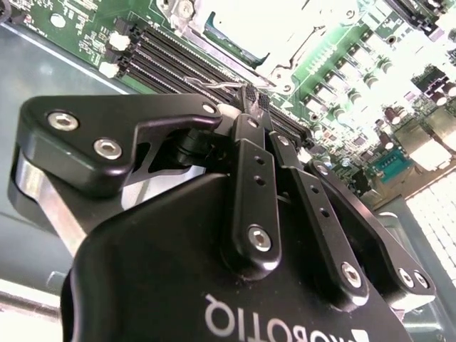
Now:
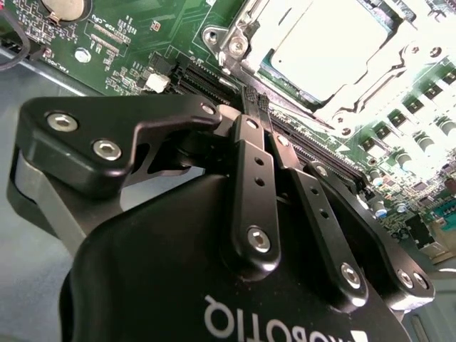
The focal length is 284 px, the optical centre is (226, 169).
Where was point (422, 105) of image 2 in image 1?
[346, 62]
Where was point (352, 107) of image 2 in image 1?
[288, 65]
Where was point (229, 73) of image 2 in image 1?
[180, 34]
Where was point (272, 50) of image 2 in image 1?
[213, 13]
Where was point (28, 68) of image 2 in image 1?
[11, 30]
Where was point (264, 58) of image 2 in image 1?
[208, 20]
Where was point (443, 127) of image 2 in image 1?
[368, 83]
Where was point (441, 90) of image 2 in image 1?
[360, 48]
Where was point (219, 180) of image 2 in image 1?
on the gripper
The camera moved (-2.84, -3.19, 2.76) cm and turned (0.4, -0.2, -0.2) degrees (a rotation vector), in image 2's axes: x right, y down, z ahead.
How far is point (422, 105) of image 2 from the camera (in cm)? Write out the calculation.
Match in image 1: (346, 62)
Lens distortion: small
Without the rotation = (346, 62) rotated by (-0.4, 0.2, 0.2) degrees = (347, 65)
Disparity in x = 347 - 422 = -75 px
Pixels from centre = 347 - 226 = 121 px
Depth = (focal length · move right - pixels from centre · move ahead) / disparity = (284 · (-2.84) - 121 · 2.76) / (-75) = (-806.56 - 333.96) / (-75) = -1140.52 / (-75) = 15.2 cm
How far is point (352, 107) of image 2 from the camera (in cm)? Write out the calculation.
Match in image 1: (288, 65)
Lens distortion: small
Without the rotation = (288, 65) rotated by (-0.4, 0.2, 0.2) degrees = (289, 67)
Disparity in x = 289 - 352 = -63 px
Pixels from centre = 289 - 226 = 63 px
Depth = (focal length · move right - pixels from centre · move ahead) / disparity = (284 · (-2.84) - 63 · 2.76) / (-63) = (-806.56 - 173.88) / (-63) = -980.44 / (-63) = 15.6 cm
